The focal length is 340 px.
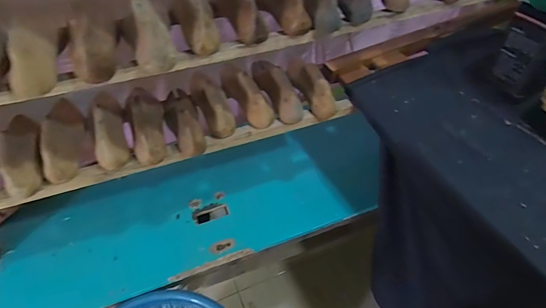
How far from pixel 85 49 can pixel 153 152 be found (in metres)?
0.23

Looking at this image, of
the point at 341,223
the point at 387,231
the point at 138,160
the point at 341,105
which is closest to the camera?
the point at 138,160

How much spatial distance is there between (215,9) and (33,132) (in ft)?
1.51

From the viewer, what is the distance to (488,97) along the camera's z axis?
2.585 feet

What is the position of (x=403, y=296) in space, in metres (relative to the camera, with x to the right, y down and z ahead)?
(0.387, 0.419, 1.004)

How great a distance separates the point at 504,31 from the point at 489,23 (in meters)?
0.04

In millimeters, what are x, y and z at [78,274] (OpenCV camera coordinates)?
(-447, 277, 781)

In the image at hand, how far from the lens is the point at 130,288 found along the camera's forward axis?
75.6cm

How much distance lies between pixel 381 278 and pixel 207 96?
753 mm

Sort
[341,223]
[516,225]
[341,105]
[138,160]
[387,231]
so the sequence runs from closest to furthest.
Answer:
1. [516,225]
2. [138,160]
3. [341,105]
4. [341,223]
5. [387,231]

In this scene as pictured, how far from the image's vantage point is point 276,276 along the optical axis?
1389mm

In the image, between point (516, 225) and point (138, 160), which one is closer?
point (516, 225)

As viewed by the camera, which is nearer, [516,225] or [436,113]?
[516,225]

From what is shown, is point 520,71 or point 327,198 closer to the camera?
point 520,71

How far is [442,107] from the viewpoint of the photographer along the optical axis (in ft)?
2.34

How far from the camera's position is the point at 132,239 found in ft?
2.77

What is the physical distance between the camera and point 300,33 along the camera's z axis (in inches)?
23.78

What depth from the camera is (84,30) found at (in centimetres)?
47.8

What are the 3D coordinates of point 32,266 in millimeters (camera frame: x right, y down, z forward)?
(-558, 262, 790)

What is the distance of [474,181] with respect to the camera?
0.59 meters

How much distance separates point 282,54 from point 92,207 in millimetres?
755

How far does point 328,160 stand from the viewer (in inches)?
40.99

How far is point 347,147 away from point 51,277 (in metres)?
0.81
